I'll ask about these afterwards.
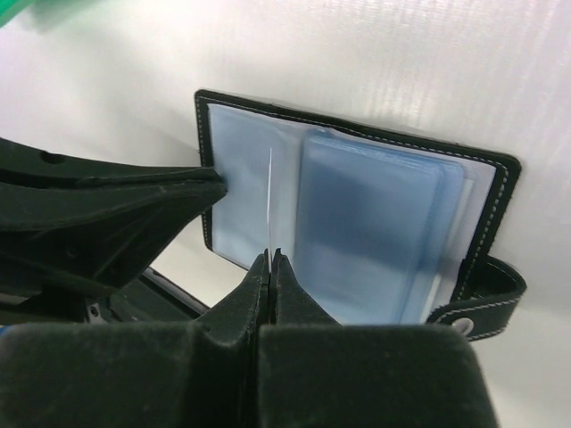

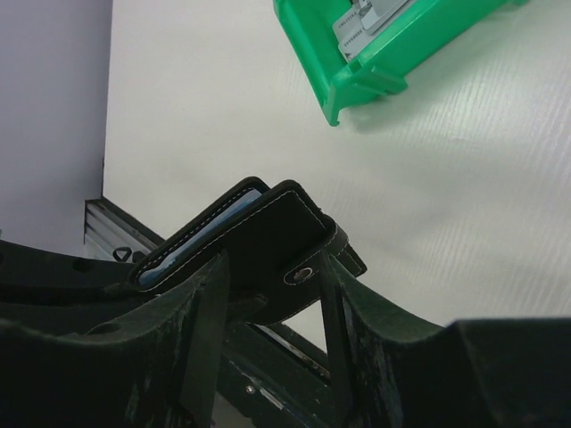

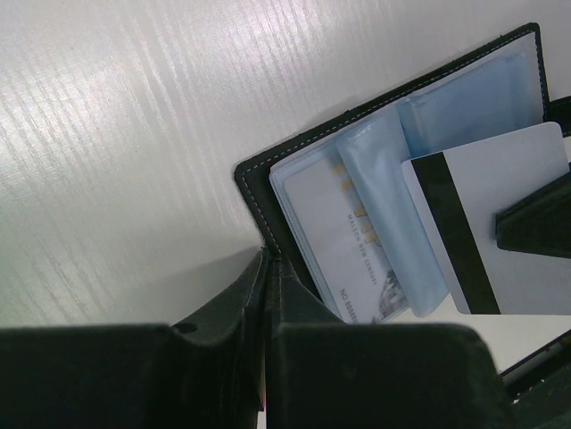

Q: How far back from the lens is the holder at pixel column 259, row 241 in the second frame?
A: roughly 148 millimetres
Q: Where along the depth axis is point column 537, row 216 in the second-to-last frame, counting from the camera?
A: roughly 229 millimetres
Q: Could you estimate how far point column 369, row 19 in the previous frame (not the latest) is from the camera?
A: roughly 271 millimetres
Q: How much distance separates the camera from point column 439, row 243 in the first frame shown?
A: roughly 142 millimetres
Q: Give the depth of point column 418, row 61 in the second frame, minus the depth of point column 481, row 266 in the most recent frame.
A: 100 millimetres
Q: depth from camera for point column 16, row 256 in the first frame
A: roughly 132 millimetres
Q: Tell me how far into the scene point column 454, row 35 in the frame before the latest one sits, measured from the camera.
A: roughly 239 millimetres
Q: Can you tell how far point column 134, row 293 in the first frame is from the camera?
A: roughly 357 millimetres
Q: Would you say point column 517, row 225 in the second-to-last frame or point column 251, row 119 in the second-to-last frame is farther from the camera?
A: point column 251, row 119 in the second-to-last frame
